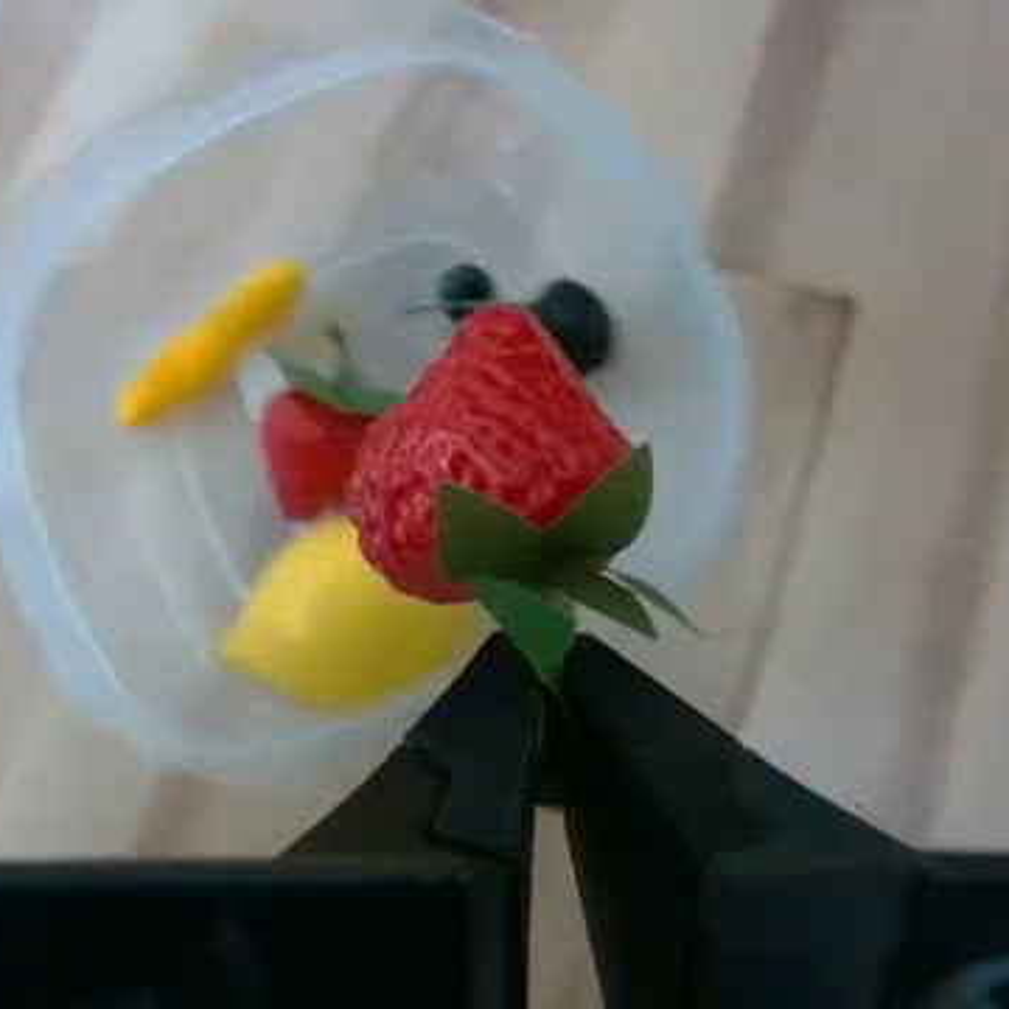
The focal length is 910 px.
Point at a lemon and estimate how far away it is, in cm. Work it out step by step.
Position in the image: (340, 623)
Opposite edges: (261, 574), (417, 684)
Size in pixels = sqrt((417 - 261)**2 + (684 - 574)**2) = 191 px
Real size ~ 4.3 cm
Depth = focal length * real size / size in pixels = 910 * 4.3 / 191 = 20.5 cm
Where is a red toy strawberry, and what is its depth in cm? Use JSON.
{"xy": [480, 447], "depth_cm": 10.0}
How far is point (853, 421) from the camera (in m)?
0.228
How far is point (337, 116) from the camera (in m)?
0.283
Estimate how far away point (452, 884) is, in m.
0.035
